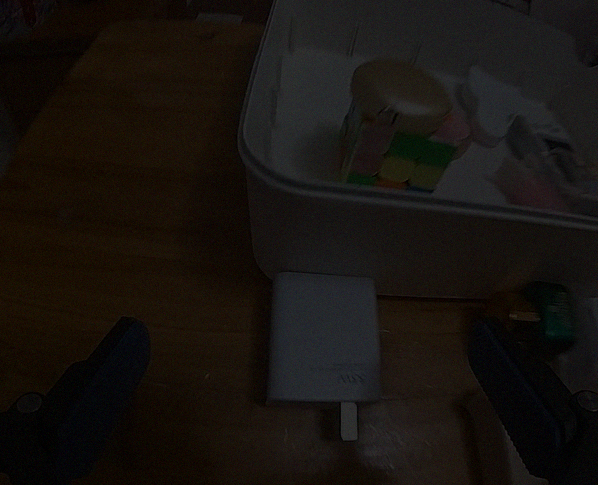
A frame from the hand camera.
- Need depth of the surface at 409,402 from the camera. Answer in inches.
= 6.3
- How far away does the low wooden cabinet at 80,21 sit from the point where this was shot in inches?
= 24.5
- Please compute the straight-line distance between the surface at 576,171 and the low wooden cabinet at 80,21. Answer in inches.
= 35.2
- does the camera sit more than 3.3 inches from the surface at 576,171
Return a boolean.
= true
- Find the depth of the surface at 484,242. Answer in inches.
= 5.2
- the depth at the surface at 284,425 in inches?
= 5.9
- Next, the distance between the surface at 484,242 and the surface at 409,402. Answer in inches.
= 3.2
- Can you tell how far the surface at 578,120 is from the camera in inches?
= 11.2
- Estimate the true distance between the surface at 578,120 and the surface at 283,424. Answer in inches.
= 14.4
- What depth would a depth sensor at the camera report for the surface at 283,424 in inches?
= 5.9
